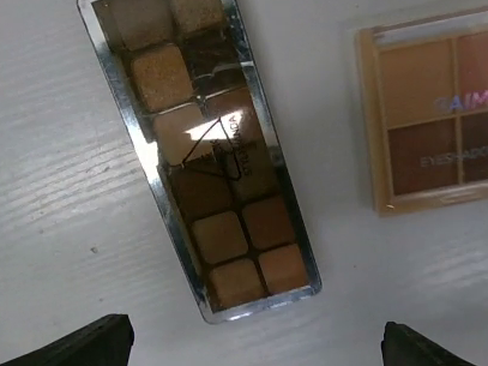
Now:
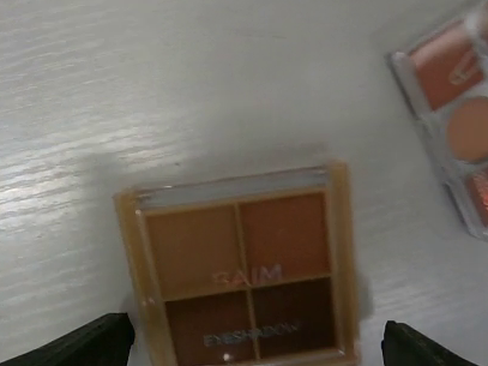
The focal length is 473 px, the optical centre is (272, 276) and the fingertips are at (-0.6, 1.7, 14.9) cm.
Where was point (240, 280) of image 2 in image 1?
[454, 106]
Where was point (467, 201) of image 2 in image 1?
out of view
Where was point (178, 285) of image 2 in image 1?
[400, 113]
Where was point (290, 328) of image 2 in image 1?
out of view
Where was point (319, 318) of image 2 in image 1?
out of view
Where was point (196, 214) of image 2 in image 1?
[421, 47]
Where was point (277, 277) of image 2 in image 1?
[486, 102]
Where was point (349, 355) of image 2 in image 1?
out of view
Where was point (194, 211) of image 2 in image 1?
[420, 45]
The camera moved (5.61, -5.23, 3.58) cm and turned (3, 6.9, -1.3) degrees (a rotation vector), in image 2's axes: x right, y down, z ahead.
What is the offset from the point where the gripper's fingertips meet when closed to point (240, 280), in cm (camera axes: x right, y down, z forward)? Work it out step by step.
Match in image 1: (454, 106)
Lens distortion: small
Without the rotation = (454, 106) rotated by (-3, -6.9, 1.3) degrees = (392, 143)
Shift in x = 392 - 240 = 152 px
Pixels from centre = 392 - 272 = 120 px
Depth = (focal length * move right - pixels from centre * move ahead) / shift = (473 * 5.61 - 120 * 3.58) / 152 = (2653.53 - 429.6) / 152 = 2223.93 / 152 = 14.6 cm
Right of the camera = (x - centre x) * depth / focal length = (240 - 272) * 14.6 / 473 = -1.0 cm
Down from the camera = (y - centre y) * depth / focal length = (280 - 276) * 14.6 / 473 = 0.1 cm
Offset = (right, down, depth) - fingertips = (-1.0, 0.1, 14.6) - (-0.6, 1.7, 14.9) = (-0.4, -1.6, -0.3) cm
Between the fingers? maybe
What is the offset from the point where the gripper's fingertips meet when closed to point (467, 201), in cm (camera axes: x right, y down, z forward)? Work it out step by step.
Match in image 1: out of view, so can't triangulate
Estimated depth ~ 15.2 cm
Right of the camera = (x - centre x) * depth / focal length = (467 - 272) * 15.2 / 473 = 6.3 cm
Down from the camera = (y - centre y) * depth / focal length = (201 - 276) * 15.2 / 473 = -2.4 cm
Offset = (right, down, depth) - fingertips = (6.3, -2.4, 15.2) - (-0.6, 1.7, 14.9) = (6.9, -4.1, 0.3) cm
Between the fingers? no
